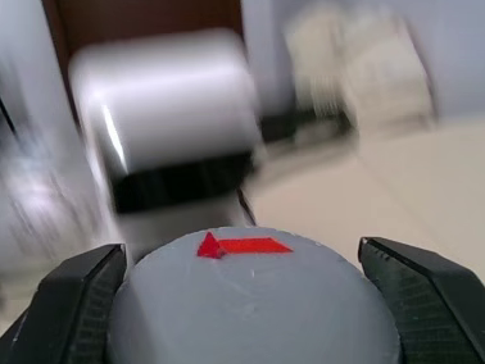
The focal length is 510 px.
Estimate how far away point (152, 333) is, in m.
0.08
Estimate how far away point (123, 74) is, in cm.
11.1
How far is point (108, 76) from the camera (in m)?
0.11
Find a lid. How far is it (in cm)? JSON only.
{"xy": [252, 347], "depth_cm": 7.5}
